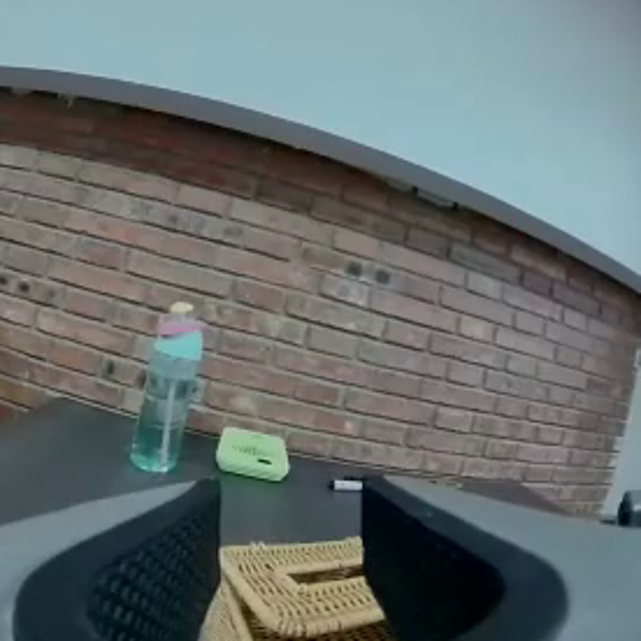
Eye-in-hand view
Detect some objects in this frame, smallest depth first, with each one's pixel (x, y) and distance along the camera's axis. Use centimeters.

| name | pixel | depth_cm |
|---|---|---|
| clear water bottle | [170, 386] | 52.4 |
| green plastic box | [240, 451] | 62.2 |

